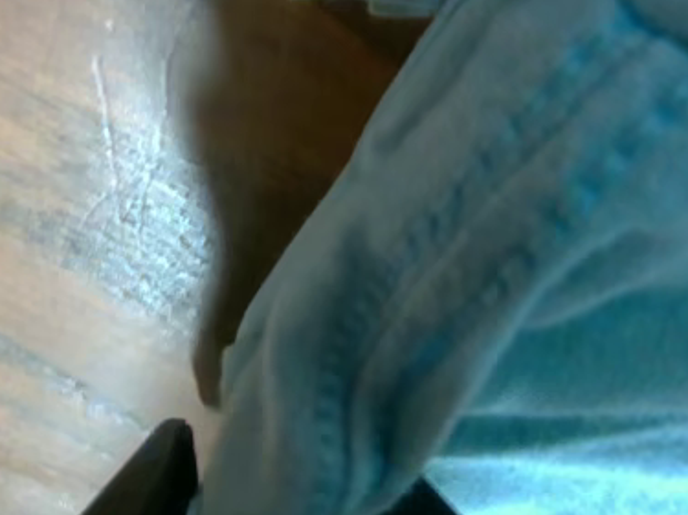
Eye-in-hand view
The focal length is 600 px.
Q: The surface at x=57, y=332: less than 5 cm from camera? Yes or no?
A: no
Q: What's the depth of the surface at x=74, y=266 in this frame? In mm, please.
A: ~87 mm
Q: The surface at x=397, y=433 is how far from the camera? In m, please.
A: ~0.073 m
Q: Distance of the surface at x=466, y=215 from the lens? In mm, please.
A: ~65 mm
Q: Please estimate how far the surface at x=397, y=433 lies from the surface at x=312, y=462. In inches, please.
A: ~0.4 in
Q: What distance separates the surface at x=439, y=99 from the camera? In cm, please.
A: ~6.4 cm
